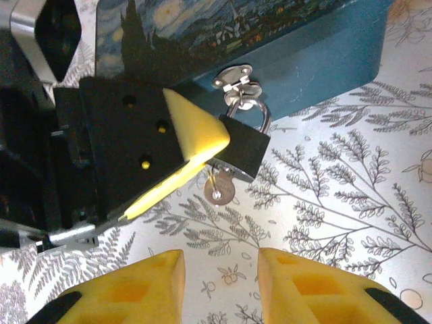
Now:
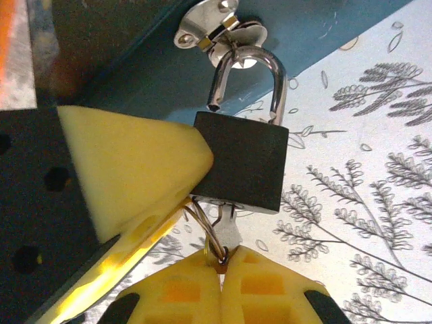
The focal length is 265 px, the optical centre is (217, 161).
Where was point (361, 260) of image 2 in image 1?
[300, 204]
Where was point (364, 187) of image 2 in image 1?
[305, 160]
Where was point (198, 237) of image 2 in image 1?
[186, 199]
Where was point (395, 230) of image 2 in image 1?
[320, 185]
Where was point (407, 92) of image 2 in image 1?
[331, 109]
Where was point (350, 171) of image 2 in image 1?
[297, 151]
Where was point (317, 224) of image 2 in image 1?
[275, 184]
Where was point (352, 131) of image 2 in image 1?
[300, 129]
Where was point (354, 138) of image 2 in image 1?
[301, 133]
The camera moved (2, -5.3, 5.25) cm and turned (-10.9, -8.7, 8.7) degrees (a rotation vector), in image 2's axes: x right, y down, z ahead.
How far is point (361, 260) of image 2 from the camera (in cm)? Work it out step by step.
Match in image 1: (300, 204)
Lens distortion: small
Without the rotation = (300, 204) rotated by (10.9, 8.7, -8.7) degrees = (348, 138)
Parallax in y = 138 − 260 = -122 px
Pixels from centre = 138 − 161 = -23 px
Depth = (focal length × move down − pixels from centre × move ahead) ÷ parallax = (265 × (-5.3) − (-23) × 5.25) ÷ (-122) = (-1404.5 − (-120.75)) ÷ (-122) = -1283.75 ÷ (-122) = 10.5 cm
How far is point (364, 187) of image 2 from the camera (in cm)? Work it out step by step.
Match in image 1: (305, 160)
Lens distortion: small
Without the rotation = (305, 160) rotated by (10.9, 8.7, -8.7) degrees = (350, 89)
Parallax in y = 89 − 187 = -98 px
Pixels from centre = 89 − 161 = -72 px
Depth = (focal length × move down − pixels from centre × move ahead) ÷ parallax = (265 × (-5.3) − (-72) × 5.25) ÷ (-98) = (-1404.5 − (-378)) ÷ (-98) = -1026.5 ÷ (-98) = 10.5 cm
